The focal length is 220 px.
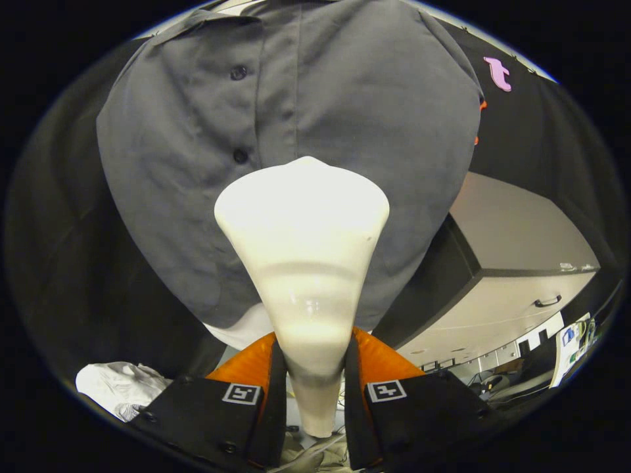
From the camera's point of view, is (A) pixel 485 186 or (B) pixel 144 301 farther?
(B) pixel 144 301

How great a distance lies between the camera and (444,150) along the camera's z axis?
0.509 feet

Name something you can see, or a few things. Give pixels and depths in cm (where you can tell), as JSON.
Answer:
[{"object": "white garment steamer", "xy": [303, 243], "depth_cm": 11.4}, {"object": "grey button-up shirt", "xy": [296, 118], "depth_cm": 15.2}, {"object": "beige cabinet", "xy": [520, 262]}, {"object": "crumpled white cloth", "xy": [119, 387]}]

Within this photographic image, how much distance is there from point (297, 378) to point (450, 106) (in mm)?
270

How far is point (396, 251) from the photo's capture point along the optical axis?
234 mm

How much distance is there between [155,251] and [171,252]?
2.8cm

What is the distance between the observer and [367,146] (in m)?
0.165

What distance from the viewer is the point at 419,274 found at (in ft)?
0.918

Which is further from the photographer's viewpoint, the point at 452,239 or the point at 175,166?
the point at 452,239

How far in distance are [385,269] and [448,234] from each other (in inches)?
3.59

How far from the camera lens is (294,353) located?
0.105 m

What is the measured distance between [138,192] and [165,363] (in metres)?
0.977

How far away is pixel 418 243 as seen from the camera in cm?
22.5

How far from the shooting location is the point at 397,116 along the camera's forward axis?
145 mm

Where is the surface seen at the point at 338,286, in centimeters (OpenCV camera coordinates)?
(1.3, 3.1, 11.6)

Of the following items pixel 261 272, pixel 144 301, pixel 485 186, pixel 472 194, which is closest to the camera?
pixel 261 272

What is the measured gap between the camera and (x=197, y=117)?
144mm

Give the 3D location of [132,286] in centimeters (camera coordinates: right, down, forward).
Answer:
(-73.8, 21.8, 60.9)
